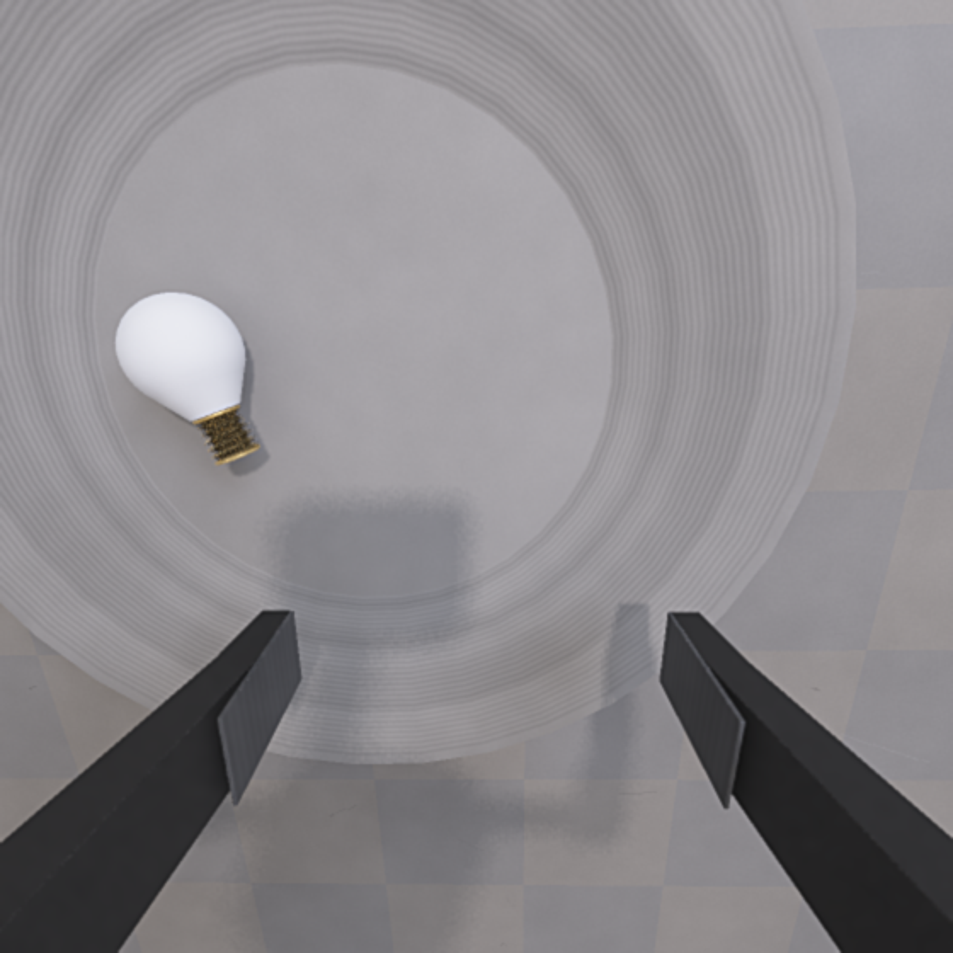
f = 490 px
In this image, is the surface at <346, 339> less than 190 millimetres from the tips of the fingers?
Yes.
distance gripper fingertips→the bulb? I need it in millimetres. Digits only.
90
Which is closest to the pincers, the surface at <358, 196> or the plate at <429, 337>?
plate
Would lining up on the surface at <412, 191> mean heading right?
No.
To center the gripper's aim on the surface at <412, 191>, which vertical direction in the camera picture?
up
How far is the surface at <412, 191> in front of your fingers, counting only the direction they point? I need it in millimetres. Digits only.
34
